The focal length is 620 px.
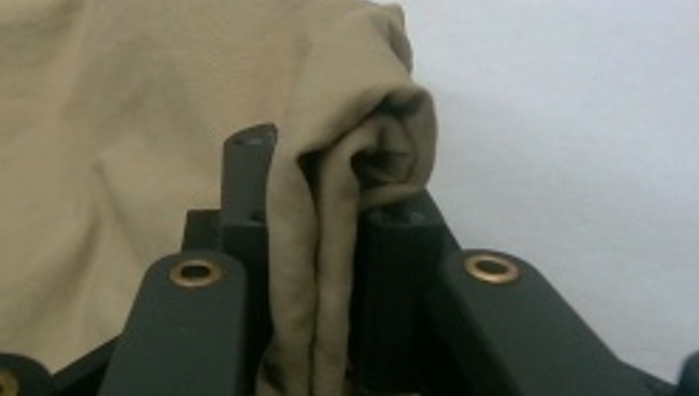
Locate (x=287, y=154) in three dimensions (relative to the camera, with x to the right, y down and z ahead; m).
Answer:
(-0.008, -0.006, 0.080)

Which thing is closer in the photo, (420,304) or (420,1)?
(420,304)

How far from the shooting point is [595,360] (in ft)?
0.21

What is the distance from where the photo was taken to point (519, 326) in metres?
0.07

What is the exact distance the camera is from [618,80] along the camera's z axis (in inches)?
7.76

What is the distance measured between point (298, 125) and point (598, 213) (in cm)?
11.3

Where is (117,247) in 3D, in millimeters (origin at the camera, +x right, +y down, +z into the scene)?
(-68, 15, 173)

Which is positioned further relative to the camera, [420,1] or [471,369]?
[420,1]

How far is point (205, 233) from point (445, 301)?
0.125ft

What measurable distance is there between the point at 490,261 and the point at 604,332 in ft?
0.27

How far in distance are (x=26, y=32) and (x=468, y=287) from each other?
8.58 inches

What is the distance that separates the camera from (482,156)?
185mm

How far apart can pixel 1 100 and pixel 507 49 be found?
182 millimetres

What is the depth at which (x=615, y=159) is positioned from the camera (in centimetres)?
17.9

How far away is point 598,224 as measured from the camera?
167mm

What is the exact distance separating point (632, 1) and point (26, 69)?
0.22 meters

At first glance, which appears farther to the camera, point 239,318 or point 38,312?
point 38,312

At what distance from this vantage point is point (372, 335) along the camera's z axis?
84mm

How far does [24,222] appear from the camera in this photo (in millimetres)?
181

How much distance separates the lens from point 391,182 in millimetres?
90

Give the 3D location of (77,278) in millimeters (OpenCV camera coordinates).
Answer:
(-79, 23, 169)

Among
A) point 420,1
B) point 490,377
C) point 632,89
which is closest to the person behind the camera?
point 490,377

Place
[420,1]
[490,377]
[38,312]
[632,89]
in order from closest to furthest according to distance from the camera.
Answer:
[490,377], [38,312], [632,89], [420,1]
